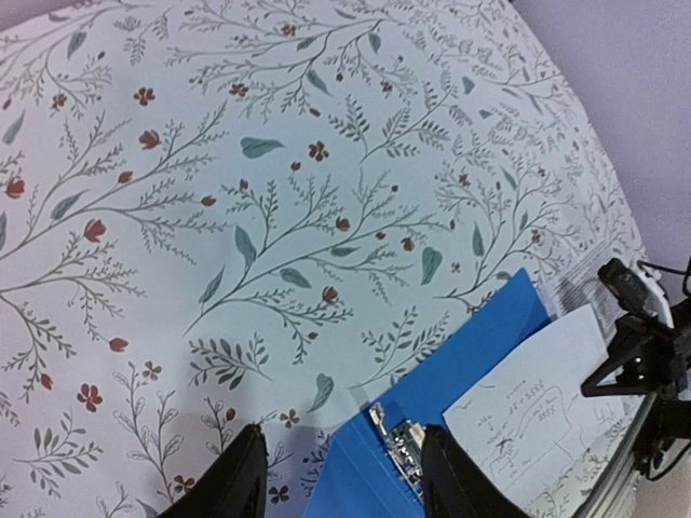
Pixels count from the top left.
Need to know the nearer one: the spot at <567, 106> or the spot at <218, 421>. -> spot at <218, 421>
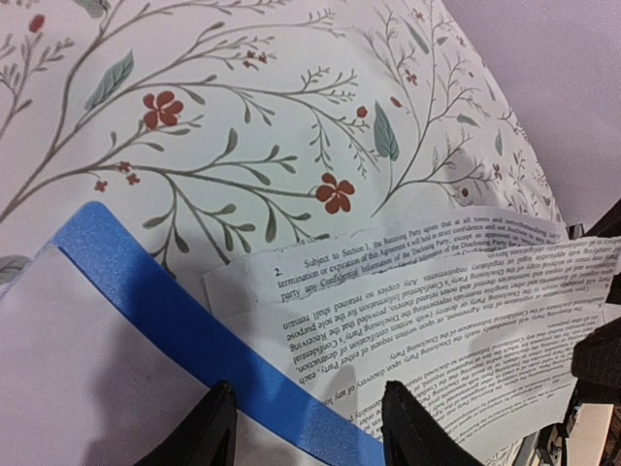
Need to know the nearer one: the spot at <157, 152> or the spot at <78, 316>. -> spot at <78, 316>
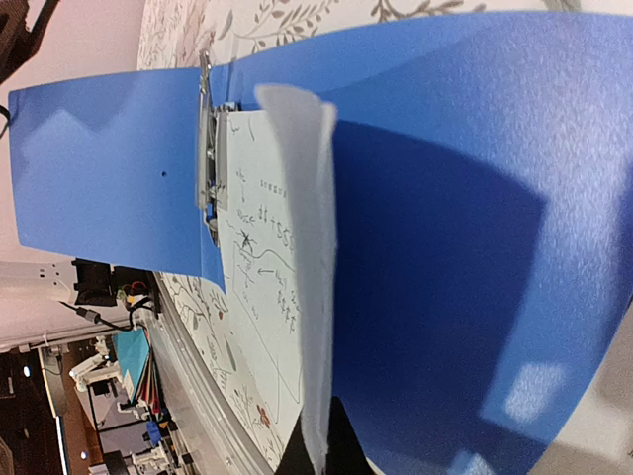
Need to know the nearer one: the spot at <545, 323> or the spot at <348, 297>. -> spot at <545, 323>
